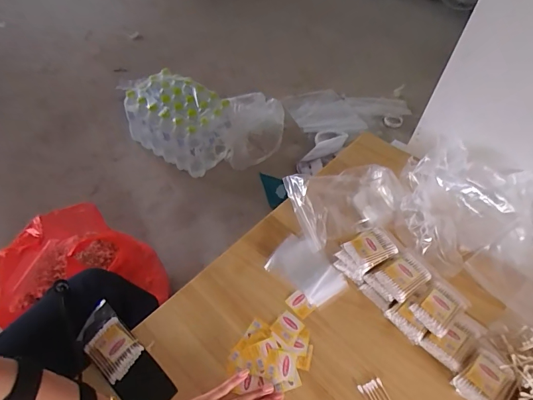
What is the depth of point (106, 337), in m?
0.553
